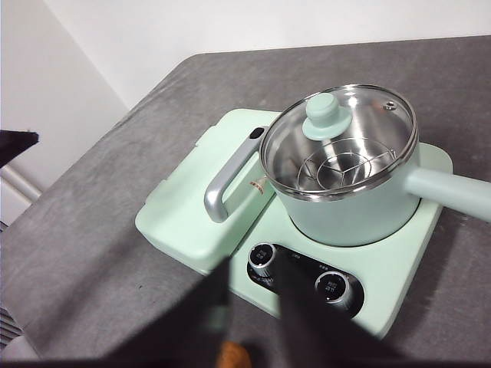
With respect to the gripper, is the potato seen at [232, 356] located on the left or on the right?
Pretty sure it's left.
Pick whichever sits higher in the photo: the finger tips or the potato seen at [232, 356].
The finger tips are higher in the photo.
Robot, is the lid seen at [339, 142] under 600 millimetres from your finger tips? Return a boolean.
true
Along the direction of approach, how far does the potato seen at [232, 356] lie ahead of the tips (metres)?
Approximately 0.160 metres.
